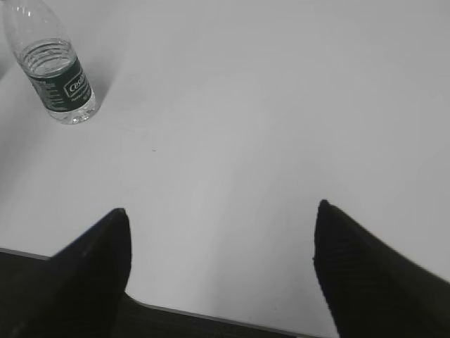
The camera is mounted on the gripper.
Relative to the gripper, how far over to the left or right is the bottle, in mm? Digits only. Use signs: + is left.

169

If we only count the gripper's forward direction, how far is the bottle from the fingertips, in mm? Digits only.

275

